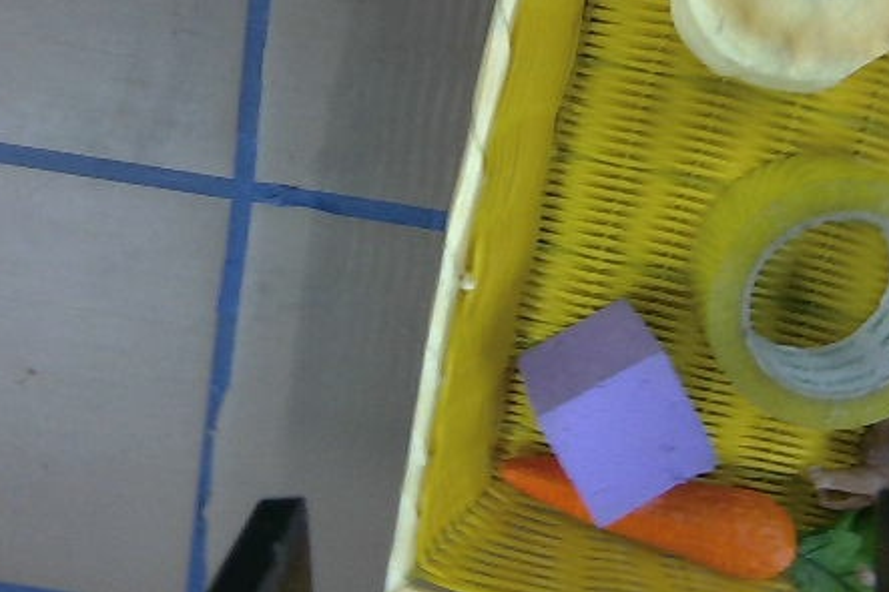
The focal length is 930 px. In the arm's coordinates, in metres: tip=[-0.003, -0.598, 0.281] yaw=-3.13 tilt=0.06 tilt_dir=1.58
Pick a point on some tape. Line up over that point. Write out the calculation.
Tape: at (855, 382)
Where the gripper would land: (545, 202)
Gap right in the image ≈ 0.132 m
Gap up in the image ≈ -0.074 m
Image right, in the arm's axes = (cos(yaw), sin(yaw)) = (cos(-3.13), sin(-3.13)) = (-1.000, -0.012)
Image up, in the arm's axes = (-sin(yaw), cos(yaw)) = (0.012, -1.000)
Move = gap right · image right + gap up · image up = 0.132 · (-1.000, -0.012) + (-0.074) · (0.012, -1.000) = (-0.133, 0.072) m
New position = tip + move = (-0.003, -0.598) + (-0.133, 0.072) = (-0.136, -0.526) m
Distance to move = √((-0.133)² + 0.072²) = 0.151 m
Lined up before the move (within 0.02 m)? 0.151 ≥ 0.02, so no
